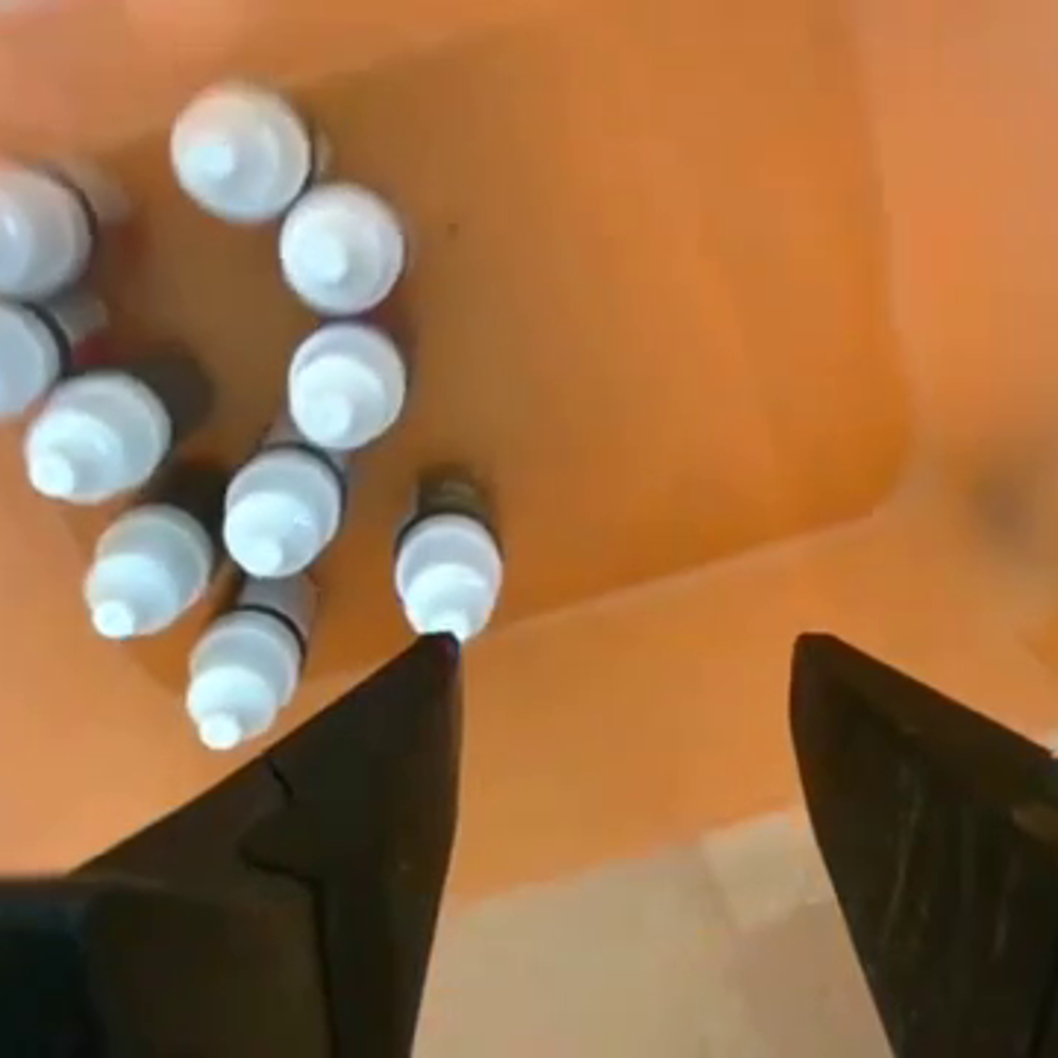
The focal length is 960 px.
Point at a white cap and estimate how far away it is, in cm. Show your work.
Position in the image: (342, 239)
Edge pixels: (342, 183), (342, 312)
Size in the image = 312 − 183 = 129 px
Actual size ≈ 1.8 cm
Distance = focal length × actual size ÷ size in the image = 960 × 1.8 ÷ 129 = 13.4 cm
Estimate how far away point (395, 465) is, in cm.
18.4
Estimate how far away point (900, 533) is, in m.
0.200
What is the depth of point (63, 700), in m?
0.196
